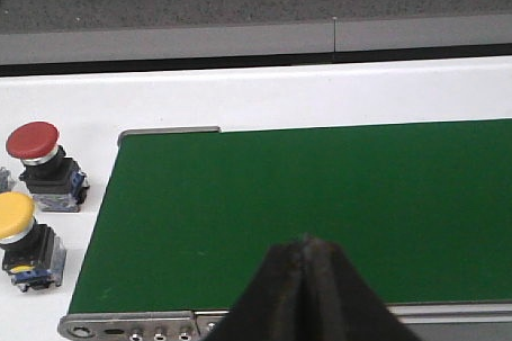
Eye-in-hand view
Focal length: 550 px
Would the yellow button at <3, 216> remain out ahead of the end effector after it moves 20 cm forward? Yep.
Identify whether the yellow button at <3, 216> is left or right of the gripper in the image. left
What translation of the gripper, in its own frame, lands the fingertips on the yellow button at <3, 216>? 19.1 cm to the left, 9.5 cm down, 23.7 cm forward.
